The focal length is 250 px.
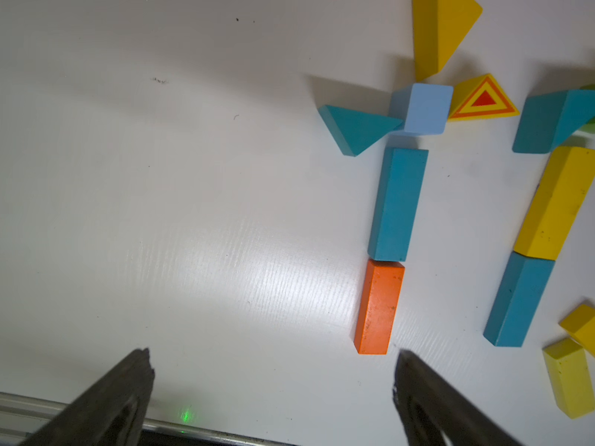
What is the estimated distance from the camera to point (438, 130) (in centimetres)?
18.9

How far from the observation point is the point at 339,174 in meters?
0.218

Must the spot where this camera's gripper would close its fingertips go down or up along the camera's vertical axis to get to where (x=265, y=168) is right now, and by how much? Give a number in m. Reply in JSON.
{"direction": "up", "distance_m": 0.093}

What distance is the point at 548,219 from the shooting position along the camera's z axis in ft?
0.785

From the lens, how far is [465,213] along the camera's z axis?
0.797ft

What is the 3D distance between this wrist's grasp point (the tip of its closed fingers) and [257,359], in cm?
18.5

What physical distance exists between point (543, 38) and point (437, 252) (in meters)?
0.174

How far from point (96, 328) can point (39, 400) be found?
0.113 m

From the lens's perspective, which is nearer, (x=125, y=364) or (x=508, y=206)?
(x=125, y=364)

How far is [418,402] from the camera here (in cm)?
8.4

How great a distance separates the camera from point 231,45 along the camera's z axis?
0.595 ft

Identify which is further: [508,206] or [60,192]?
[508,206]

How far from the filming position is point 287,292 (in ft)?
0.793

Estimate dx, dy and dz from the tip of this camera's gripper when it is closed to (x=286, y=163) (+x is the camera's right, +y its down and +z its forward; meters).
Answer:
(0.000, -0.097, 0.115)

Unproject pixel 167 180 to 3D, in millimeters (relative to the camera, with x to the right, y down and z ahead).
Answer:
(-110, -34, 200)

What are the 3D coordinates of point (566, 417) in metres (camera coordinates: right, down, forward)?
(0.319, 0.217, 0.332)

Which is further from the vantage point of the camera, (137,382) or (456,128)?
(456,128)

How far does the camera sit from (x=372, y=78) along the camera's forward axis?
20.2 centimetres

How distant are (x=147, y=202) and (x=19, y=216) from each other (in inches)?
4.32

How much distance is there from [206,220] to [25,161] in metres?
0.151

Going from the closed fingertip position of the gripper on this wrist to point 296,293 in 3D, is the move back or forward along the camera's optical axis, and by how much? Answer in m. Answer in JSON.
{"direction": "forward", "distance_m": 0.148}

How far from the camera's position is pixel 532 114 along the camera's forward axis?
0.712 ft

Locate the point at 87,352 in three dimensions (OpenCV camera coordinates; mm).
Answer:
(-212, 122, 231)

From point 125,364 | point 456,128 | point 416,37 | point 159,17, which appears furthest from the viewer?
point 456,128

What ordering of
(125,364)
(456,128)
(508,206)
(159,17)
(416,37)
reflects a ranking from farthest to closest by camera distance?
(508,206) → (456,128) → (416,37) → (159,17) → (125,364)

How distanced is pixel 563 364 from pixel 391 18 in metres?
0.359

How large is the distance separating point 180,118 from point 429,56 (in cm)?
18.8
